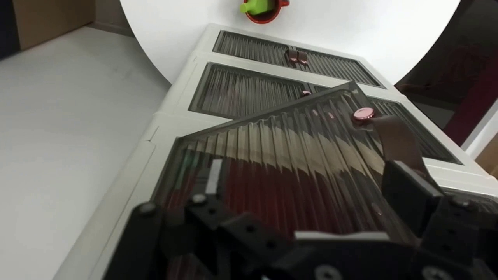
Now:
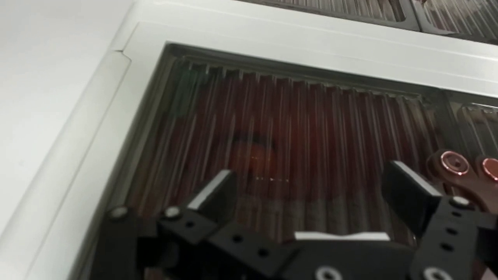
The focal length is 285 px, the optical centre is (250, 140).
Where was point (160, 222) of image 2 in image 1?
on the gripper
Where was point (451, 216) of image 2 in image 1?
on the gripper
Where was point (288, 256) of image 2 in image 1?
on the gripper
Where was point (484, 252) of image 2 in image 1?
on the gripper
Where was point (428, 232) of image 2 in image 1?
on the gripper
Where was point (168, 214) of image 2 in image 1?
on the gripper
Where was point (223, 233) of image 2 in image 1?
on the gripper
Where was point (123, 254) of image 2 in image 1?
on the gripper
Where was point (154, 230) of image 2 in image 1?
on the gripper
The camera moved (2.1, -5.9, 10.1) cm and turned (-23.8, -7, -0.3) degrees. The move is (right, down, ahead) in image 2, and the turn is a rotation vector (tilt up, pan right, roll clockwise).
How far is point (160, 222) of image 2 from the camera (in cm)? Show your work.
In image 1: it moves with the camera, so can't triangulate
Estimated depth ≈ 10.2 cm
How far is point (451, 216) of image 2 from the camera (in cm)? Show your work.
In image 1: it moves with the camera, so can't triangulate
Estimated depth ≈ 10.3 cm
